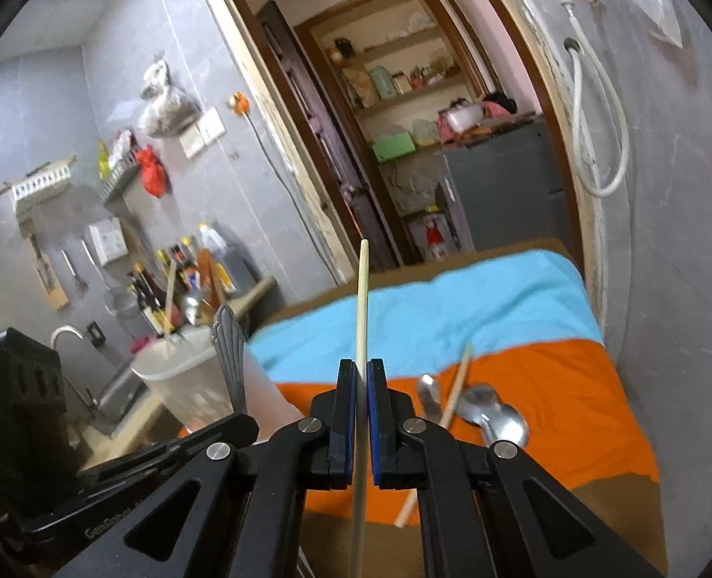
Question: Work out how much farther point (124, 327) lies from the camera than point (159, 425) does. Use m.
Answer: 0.370 meters

Question: Is it point (317, 389) or point (232, 283) that's farther from the camera?
Answer: Point (232, 283)

Question: Compute the norm of the vector from point (317, 389) to point (124, 327). Use m.
Answer: 0.934 meters

Question: What depth would a depth sensor at the camera report for point (378, 63) in m?
Answer: 1.541 meters

Question: How far back from the lens is point (363, 145) in m?
Answer: 1.712 meters

Question: Distance of point (232, 283) relative to point (159, 425) in m?
Answer: 0.468 meters

Question: Estimate the distance from the camera to point (161, 80). Use m.
Answer: 0.555 meters

